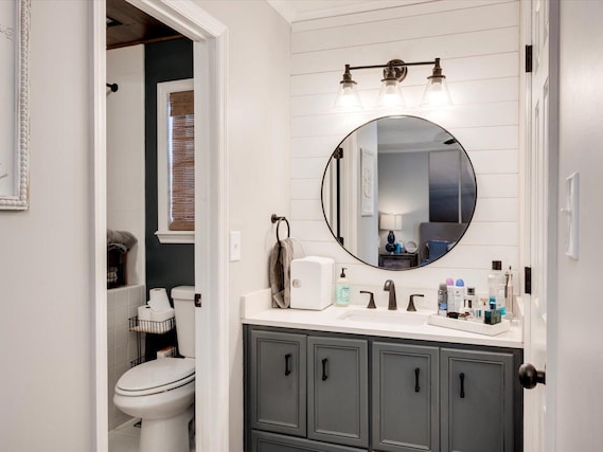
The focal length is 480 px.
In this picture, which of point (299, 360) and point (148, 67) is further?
point (148, 67)

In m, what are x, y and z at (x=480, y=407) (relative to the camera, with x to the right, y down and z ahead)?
(0.76, 0.76, 2.03)

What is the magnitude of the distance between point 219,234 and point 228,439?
97 cm

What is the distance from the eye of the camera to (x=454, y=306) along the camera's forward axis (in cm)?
239

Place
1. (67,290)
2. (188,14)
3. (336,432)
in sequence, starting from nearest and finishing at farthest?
(67,290) → (188,14) → (336,432)

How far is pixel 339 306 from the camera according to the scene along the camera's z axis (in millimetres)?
2766

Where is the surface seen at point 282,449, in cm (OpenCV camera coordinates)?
(-9, 109, 237)

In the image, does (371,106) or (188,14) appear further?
(371,106)

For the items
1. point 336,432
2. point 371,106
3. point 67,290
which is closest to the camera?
point 67,290

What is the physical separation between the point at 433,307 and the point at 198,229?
4.43 ft

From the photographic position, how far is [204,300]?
2.18 metres

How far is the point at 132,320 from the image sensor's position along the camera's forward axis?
10.2 ft

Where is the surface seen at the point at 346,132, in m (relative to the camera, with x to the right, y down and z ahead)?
(0.26, -0.55, 2.85)

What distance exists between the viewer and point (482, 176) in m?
2.56

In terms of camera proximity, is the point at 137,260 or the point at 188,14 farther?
the point at 137,260

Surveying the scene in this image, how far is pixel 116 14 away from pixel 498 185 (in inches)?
91.0

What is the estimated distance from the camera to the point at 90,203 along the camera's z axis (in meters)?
1.42

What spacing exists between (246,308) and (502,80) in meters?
1.77

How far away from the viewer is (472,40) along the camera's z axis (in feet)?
8.41

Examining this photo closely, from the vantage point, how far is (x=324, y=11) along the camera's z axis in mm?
2834

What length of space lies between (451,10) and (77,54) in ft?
6.60

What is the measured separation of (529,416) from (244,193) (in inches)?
61.3

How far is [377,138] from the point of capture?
2774 millimetres
